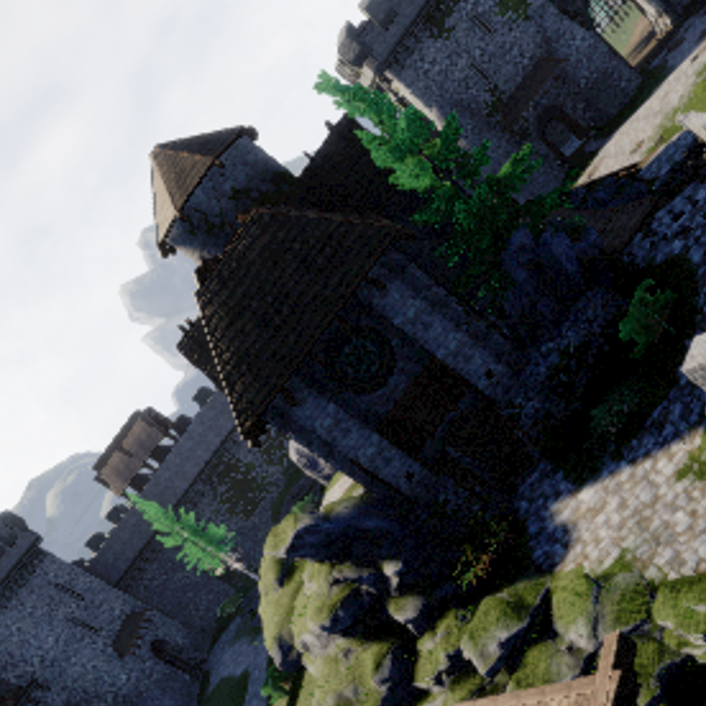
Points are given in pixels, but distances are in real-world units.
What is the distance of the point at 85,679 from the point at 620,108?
52351 mm

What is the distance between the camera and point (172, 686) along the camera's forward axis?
55.7m

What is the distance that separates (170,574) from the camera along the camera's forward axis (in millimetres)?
67741

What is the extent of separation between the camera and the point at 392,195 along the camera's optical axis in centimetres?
3418

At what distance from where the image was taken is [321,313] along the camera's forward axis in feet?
75.5

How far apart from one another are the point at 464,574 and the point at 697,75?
117 feet

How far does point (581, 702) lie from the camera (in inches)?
390

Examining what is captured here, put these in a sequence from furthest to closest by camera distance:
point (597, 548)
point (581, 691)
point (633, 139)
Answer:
point (633, 139), point (597, 548), point (581, 691)

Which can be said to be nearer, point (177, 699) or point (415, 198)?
point (415, 198)

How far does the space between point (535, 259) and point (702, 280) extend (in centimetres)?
507

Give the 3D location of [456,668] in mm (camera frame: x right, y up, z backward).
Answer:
(2801, -8617, -21255)

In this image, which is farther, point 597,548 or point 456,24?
point 456,24

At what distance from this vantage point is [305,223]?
23.7m

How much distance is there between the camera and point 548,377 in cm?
2330

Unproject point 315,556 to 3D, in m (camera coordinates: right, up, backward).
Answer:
(-1.04, -6.15, -24.56)

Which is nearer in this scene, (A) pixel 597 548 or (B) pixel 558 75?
(A) pixel 597 548

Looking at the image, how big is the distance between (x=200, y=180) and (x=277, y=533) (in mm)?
15154

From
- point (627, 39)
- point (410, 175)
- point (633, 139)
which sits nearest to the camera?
point (410, 175)

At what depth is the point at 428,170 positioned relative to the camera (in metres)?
25.3

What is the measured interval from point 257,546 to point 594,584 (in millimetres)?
51521

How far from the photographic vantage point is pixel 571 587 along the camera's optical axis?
1863cm

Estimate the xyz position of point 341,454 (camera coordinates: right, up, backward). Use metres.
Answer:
(-0.23, -3.00, -24.04)

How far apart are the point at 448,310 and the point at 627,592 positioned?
31.4 feet
